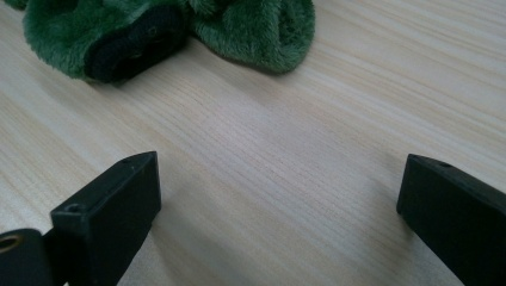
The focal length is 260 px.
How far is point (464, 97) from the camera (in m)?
0.123
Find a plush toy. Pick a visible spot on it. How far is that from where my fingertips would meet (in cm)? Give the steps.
Where the fingertips would meet: pixel (273, 157), depth ≈ 11.2 cm
Plush toy: pixel (100, 38), depth ≈ 10.6 cm
Forward = object depth − fingertip depth = 10.6 − 11.2 = -0.6 cm
Right of the fingertips ≈ -7.2 cm
Down from the fingertips ≈ -5.0 cm
Straight-line distance = √(forward² + right² + down²) = √((-0.6)² + (-7.2)² + (-5.0)²) = 8.8 cm
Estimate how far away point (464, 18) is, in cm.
14.9
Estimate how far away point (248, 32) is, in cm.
11.6
